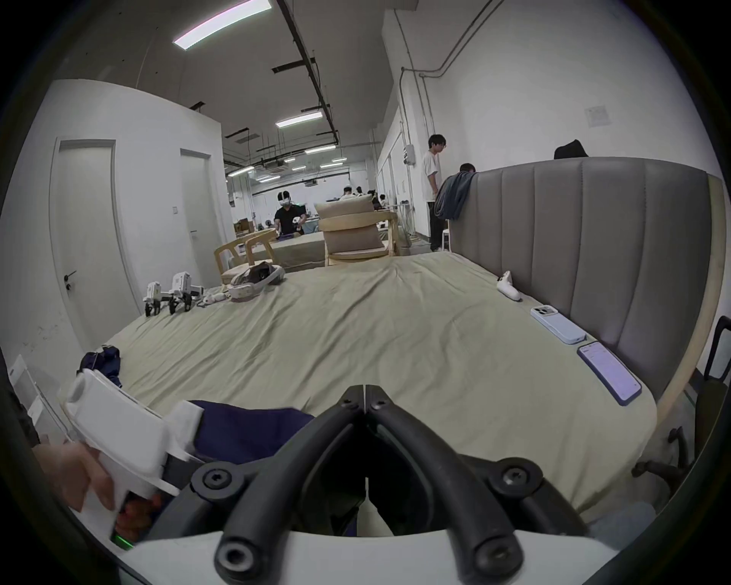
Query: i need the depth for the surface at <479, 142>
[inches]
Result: 89.6
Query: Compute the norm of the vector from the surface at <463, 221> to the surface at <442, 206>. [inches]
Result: 4.5
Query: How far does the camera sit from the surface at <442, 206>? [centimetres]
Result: 89.2
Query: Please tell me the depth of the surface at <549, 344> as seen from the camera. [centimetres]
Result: 33.0
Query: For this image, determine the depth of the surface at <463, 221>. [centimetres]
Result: 86.7
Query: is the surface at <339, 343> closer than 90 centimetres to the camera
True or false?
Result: True
